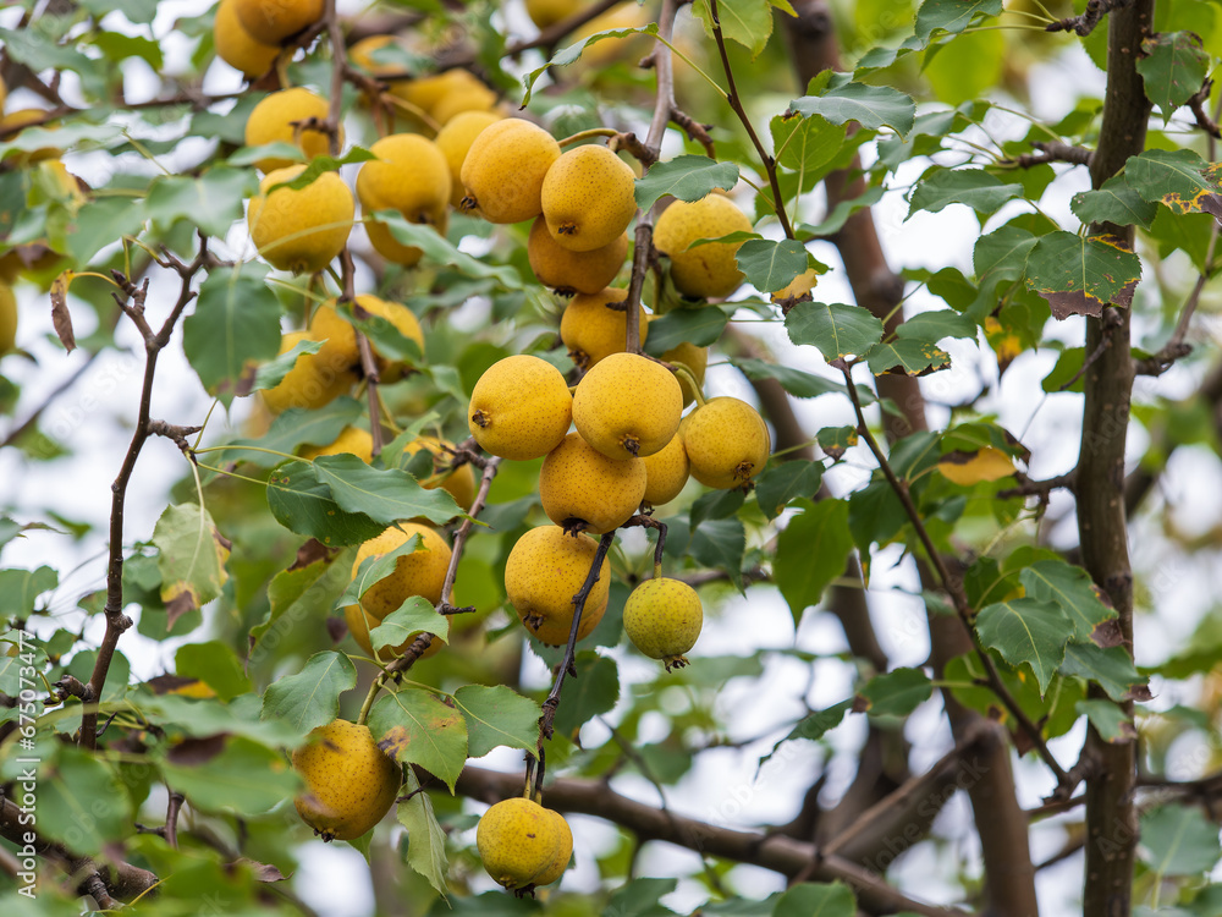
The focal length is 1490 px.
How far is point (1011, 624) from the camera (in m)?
0.547
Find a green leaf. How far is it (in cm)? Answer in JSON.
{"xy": [381, 492], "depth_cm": 53.1}
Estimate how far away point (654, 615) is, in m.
0.508
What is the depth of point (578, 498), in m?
0.499
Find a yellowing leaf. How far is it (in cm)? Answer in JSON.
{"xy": [975, 466], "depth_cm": 60.9}
